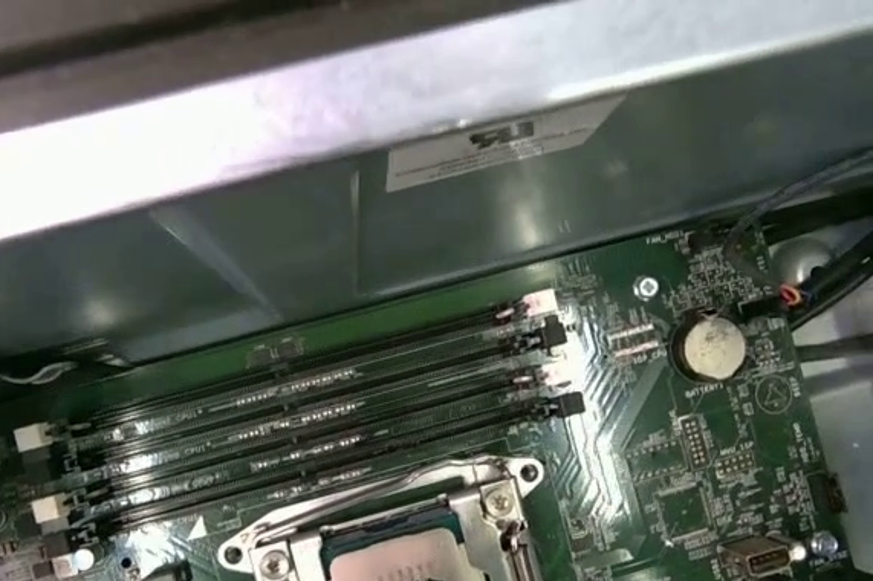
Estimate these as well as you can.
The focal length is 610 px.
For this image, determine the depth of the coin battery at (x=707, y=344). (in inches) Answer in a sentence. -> The camera is separated from the coin battery at (x=707, y=344) by 7.4 inches.
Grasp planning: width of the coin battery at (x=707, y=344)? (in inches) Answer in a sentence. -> Width-wise, the coin battery at (x=707, y=344) comes in at 0.9 inches.
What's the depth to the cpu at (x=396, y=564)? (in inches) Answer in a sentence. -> The cpu at (x=396, y=564) sits 7.0 inches from the camera.
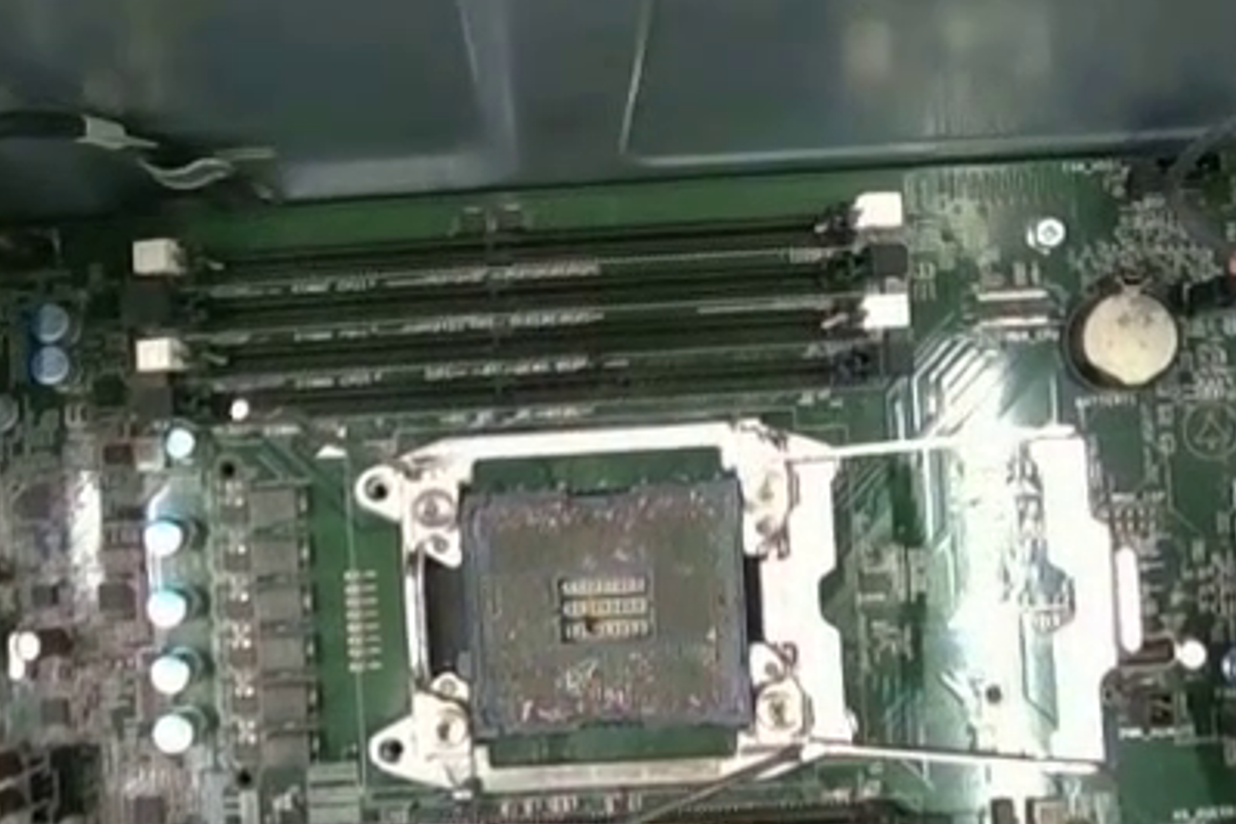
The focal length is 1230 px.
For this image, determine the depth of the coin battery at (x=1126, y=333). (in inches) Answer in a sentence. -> The camera is separated from the coin battery at (x=1126, y=333) by 10.1 inches.
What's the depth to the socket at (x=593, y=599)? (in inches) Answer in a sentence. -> The socket at (x=593, y=599) sits 10.3 inches from the camera.
